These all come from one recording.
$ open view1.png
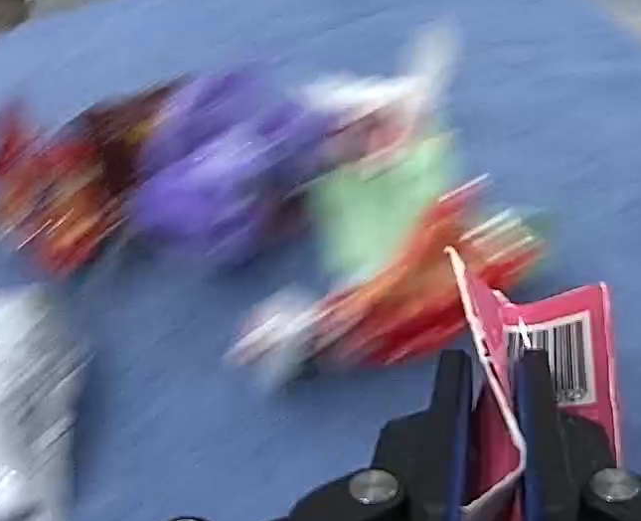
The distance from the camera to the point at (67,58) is 0.419 m.
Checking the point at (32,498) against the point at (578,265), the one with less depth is the point at (32,498).
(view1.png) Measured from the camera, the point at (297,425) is 0.228 m away.
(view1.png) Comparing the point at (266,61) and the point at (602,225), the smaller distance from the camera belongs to the point at (602,225).
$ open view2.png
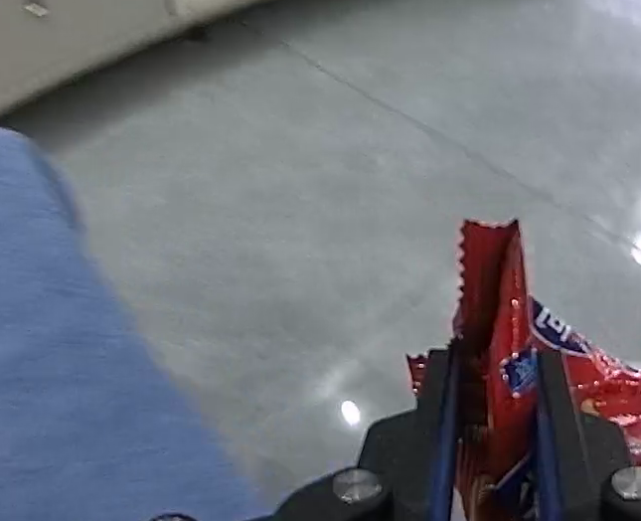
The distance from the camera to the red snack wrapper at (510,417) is 0.109 m.
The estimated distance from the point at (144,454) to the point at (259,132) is 1.013 m.
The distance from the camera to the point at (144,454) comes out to 0.234 m.
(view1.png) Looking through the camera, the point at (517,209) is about 0.284 m away.
